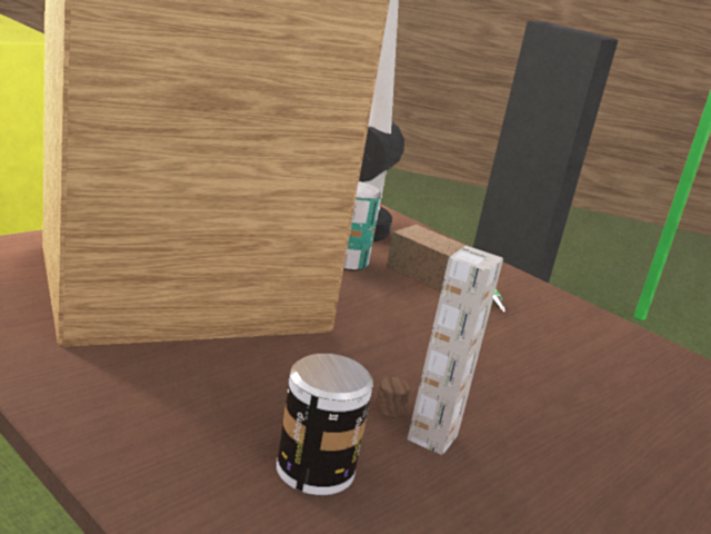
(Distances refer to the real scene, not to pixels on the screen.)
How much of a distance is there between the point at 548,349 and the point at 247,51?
555 millimetres

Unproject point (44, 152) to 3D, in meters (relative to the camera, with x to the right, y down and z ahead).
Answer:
(-0.400, -0.147, 1.026)

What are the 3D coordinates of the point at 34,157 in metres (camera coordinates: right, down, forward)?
(-0.818, -0.279, 2.030)

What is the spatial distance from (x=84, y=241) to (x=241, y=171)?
18.1 cm

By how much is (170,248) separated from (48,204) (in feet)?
0.701

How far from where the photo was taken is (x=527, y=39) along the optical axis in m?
2.283

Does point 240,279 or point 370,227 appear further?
point 370,227

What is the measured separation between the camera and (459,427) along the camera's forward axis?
839mm

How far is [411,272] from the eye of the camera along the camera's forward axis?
120.6cm

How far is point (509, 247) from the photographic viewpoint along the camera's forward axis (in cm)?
245.0

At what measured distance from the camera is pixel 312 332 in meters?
0.999

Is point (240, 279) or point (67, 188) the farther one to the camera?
point (240, 279)

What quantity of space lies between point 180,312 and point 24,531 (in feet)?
2.950

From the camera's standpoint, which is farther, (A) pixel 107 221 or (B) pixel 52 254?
(B) pixel 52 254

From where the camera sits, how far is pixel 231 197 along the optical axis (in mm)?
879

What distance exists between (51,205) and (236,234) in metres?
0.225

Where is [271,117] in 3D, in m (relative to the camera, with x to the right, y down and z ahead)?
(-0.090, -0.161, 0.857)

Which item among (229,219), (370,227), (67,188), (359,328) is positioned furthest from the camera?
(370,227)

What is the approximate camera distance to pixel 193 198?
0.862 meters

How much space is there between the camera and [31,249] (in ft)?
3.560

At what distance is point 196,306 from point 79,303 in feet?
0.422

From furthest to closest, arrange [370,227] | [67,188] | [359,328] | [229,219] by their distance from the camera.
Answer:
1. [370,227]
2. [359,328]
3. [229,219]
4. [67,188]

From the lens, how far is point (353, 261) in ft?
3.901
